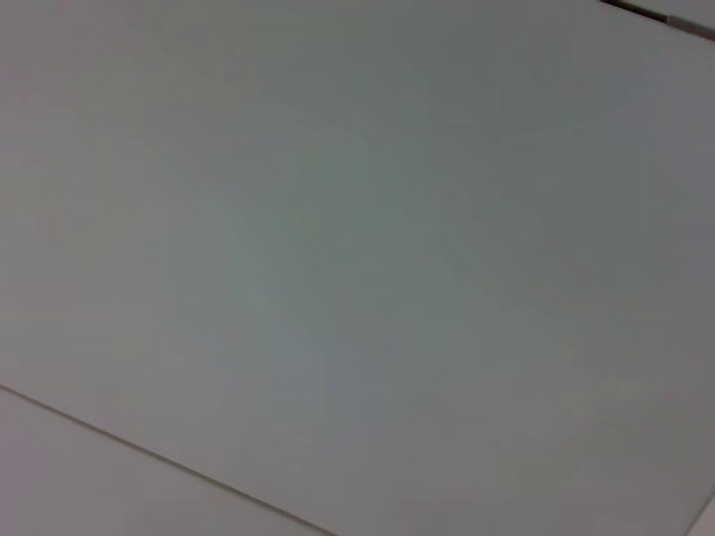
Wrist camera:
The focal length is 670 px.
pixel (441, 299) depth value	0.415 meters
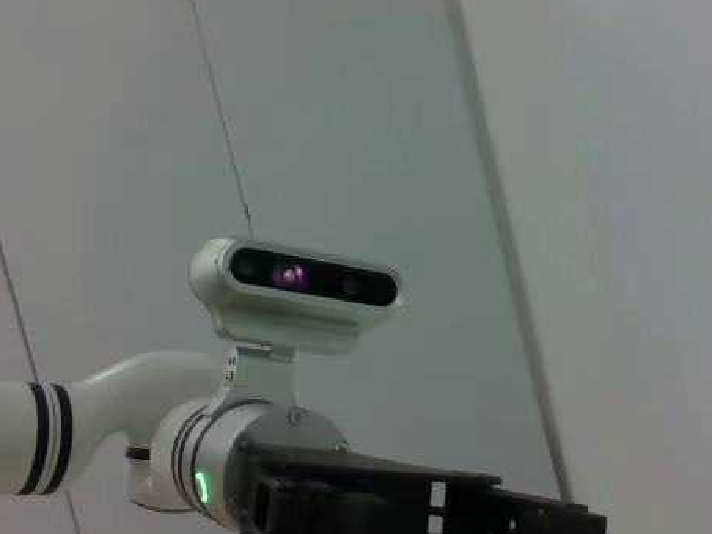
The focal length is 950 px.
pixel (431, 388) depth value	1.482 meters
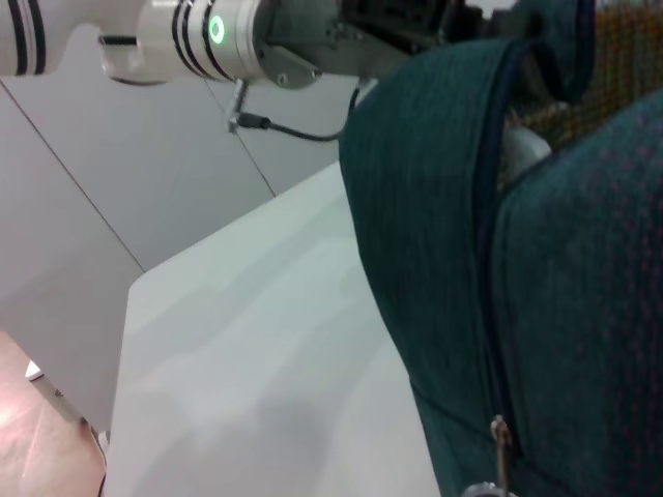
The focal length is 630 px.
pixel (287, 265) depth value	0.520 meters
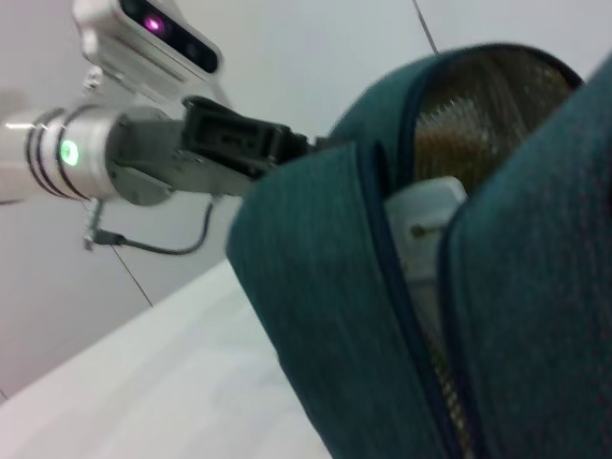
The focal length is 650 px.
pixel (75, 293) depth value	1.404 meters
